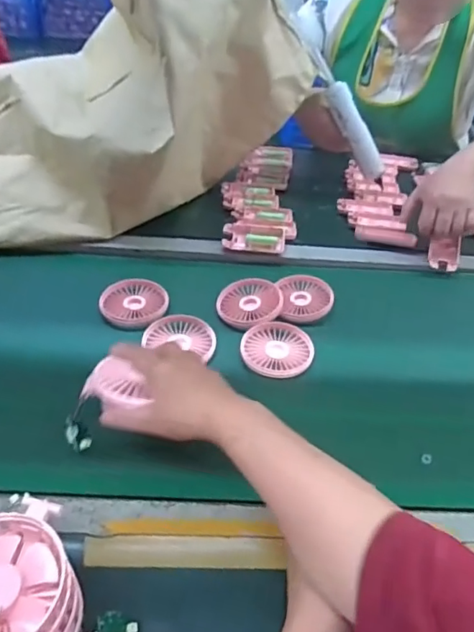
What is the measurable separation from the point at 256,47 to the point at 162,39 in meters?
0.189

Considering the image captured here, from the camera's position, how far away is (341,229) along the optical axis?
2.926ft

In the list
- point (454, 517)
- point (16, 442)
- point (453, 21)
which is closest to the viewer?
point (454, 517)

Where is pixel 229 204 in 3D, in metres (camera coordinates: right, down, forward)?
(-0.013, -0.193, 0.907)

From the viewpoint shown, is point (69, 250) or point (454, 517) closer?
point (454, 517)

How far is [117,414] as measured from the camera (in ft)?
1.602

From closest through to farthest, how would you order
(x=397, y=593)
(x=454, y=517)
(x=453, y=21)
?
(x=397, y=593) < (x=454, y=517) < (x=453, y=21)

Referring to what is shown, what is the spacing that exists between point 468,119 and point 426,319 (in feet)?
1.910

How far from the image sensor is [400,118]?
1.080 m

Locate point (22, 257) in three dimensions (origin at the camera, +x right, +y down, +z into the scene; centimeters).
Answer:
(-32.2, -8.8, 80.2)

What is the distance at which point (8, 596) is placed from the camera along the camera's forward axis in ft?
1.181

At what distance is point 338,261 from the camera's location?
0.831 m

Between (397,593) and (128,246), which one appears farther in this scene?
(128,246)

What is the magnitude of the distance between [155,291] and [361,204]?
0.427m

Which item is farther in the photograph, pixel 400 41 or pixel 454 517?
pixel 400 41

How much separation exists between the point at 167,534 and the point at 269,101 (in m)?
0.672

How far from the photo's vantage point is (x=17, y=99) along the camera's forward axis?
2.718 feet

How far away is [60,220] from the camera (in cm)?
81.3

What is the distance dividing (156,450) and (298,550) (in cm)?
32.9

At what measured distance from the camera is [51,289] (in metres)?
0.805

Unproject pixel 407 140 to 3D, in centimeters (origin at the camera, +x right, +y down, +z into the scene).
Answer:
(35.8, -36.9, 109.6)

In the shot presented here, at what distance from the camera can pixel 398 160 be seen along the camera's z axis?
1084 mm
